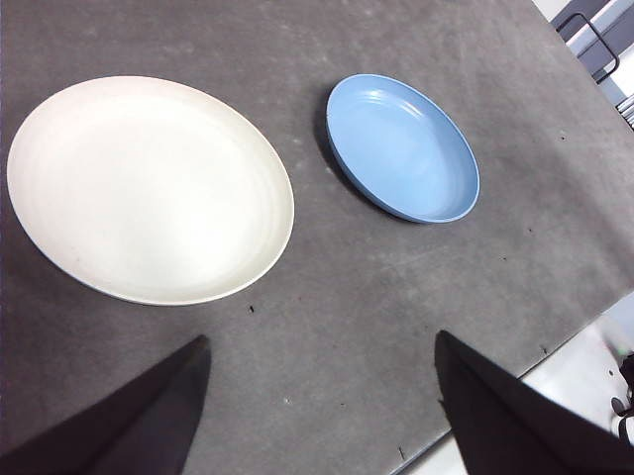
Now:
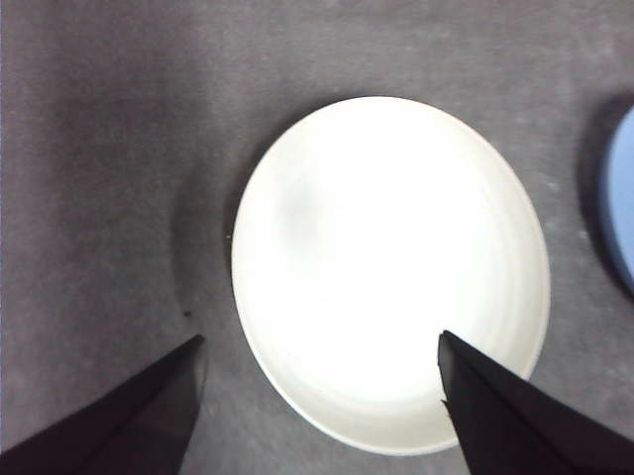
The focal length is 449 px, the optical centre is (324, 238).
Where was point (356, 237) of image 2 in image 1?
[132, 178]
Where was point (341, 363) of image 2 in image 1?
[129, 265]
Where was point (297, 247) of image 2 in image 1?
[78, 186]
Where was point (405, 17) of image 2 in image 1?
[154, 40]
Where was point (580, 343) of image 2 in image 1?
[341, 241]
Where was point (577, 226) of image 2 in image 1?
[322, 165]
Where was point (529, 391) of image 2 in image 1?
on the gripper
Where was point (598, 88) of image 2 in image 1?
[320, 81]
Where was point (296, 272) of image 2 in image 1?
[79, 203]
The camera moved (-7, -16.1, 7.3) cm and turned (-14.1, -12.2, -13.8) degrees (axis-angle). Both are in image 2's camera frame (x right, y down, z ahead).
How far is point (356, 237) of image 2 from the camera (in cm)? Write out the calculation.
In image 1: (132, 178)
Lens distortion: small
With the camera's turn undone = (132, 178) rotated by (14.1, 12.2, 13.8) degrees = (260, 33)
Parallax in y = 33 − 237 = -204 px
Pixels from centre = 33 − 238 = -205 px
Depth = (focal length × move down − pixels from centre × move ahead) ÷ parallax = (449 × (-16.1) − (-205) × 7.3) ÷ (-204) = (-7228.9 − (-1496.5)) ÷ (-204) = -5732.4 ÷ (-204) = 28.1 cm
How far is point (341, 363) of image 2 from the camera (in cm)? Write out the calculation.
In image 1: (129, 265)
Lens distortion: small
With the camera's turn undone = (129, 265) rotated by (14.1, 12.2, 13.8) degrees = (243, 121)
Parallax in y = 121 − 363 = -242 px
Pixels from centre = 121 − 238 = -117 px
Depth = (focal length × move down − pixels from centre × move ahead) ÷ parallax = (449 × (-16.1) − (-117) × 7.3) ÷ (-242) = (-7228.9 − (-854.1)) ÷ (-242) = -6374.8 ÷ (-242) = 26.3 cm
